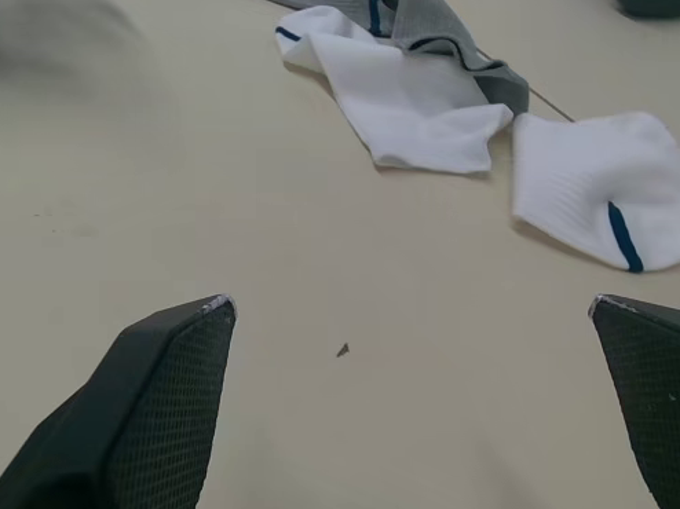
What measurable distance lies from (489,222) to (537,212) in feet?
0.078

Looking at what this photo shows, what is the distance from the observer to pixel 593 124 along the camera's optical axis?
0.323m

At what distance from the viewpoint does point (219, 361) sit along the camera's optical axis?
97 millimetres

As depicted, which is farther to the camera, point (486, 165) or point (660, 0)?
point (660, 0)

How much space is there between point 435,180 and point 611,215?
92mm

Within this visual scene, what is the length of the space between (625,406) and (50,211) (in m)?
0.228

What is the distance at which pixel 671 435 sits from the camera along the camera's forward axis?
0.074 metres

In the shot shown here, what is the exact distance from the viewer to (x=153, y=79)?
1.017ft

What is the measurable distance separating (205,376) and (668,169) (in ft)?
0.967

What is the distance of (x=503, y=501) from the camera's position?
0.544 ft

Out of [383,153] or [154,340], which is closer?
[154,340]

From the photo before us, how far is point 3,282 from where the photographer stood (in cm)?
20.7

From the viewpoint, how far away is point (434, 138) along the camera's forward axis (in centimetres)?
29.7

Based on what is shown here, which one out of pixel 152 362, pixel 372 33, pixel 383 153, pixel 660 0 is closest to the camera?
pixel 152 362

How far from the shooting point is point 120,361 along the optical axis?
0.071m

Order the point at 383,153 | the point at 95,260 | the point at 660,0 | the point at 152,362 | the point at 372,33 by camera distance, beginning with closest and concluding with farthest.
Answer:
1. the point at 152,362
2. the point at 95,260
3. the point at 383,153
4. the point at 372,33
5. the point at 660,0

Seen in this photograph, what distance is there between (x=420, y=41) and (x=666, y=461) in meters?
0.271

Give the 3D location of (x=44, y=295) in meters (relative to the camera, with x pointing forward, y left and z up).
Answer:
(0.205, 0.109, -0.015)

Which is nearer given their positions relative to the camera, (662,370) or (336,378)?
(662,370)

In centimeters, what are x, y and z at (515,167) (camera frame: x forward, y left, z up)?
(28.8, -9.6, 4.8)

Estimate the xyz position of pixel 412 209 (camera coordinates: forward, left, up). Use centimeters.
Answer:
(26.3, -3.6, 2.2)

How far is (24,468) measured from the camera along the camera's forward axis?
0.058 meters

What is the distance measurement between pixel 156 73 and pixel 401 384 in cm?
22.9
